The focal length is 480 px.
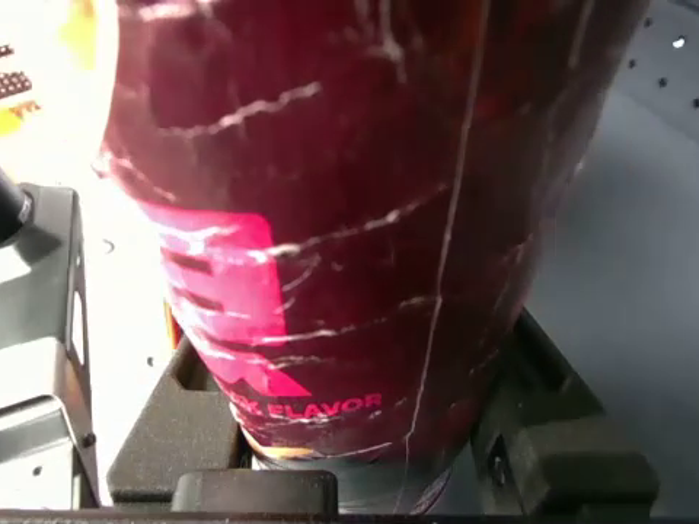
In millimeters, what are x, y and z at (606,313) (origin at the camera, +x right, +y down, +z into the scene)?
(112, 23, 213)

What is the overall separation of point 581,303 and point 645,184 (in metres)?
0.094

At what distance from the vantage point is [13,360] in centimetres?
32.1

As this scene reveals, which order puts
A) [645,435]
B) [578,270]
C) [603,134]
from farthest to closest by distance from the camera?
[603,134], [578,270], [645,435]

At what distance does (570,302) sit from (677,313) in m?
0.043

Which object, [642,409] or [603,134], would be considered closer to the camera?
[642,409]

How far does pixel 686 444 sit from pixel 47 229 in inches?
18.32

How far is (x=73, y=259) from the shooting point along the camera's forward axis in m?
0.392

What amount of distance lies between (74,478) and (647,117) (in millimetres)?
419

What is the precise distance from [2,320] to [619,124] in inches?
17.69

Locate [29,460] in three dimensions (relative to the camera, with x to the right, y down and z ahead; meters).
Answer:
(-0.216, 0.135, 0.307)

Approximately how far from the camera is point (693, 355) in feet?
0.650

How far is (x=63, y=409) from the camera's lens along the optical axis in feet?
1.034

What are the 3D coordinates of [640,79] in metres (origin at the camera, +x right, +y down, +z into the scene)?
(0.172, -0.109, 0.290)

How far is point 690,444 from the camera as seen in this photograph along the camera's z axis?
0.580ft

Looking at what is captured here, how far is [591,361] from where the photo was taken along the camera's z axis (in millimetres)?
199

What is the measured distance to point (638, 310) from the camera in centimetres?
21.3

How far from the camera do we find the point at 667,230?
0.242m

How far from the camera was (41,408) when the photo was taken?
0.310m

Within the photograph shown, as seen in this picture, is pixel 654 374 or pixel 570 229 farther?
pixel 570 229

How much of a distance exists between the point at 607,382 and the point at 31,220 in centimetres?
45.8

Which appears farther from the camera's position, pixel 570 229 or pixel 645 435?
pixel 570 229

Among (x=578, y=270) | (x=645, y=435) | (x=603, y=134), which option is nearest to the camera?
(x=645, y=435)
